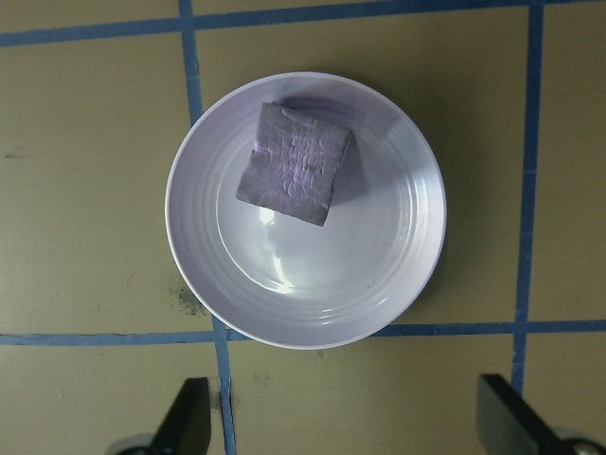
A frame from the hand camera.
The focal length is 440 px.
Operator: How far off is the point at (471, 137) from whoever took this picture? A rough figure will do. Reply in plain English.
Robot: That's 32 centimetres.
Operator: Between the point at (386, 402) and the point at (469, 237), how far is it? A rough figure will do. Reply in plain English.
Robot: Around 15 centimetres.
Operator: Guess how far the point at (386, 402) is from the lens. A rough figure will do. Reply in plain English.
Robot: Maybe 37 centimetres.
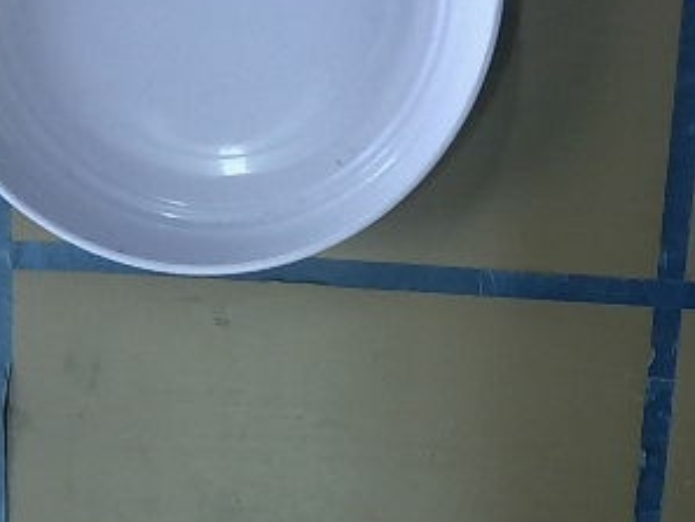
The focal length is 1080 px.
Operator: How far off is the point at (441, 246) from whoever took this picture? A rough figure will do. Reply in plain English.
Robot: That's 38 centimetres.
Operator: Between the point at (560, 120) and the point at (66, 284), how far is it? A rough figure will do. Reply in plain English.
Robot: Around 19 centimetres.
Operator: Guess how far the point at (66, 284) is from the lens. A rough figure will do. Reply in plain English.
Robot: Maybe 40 centimetres.
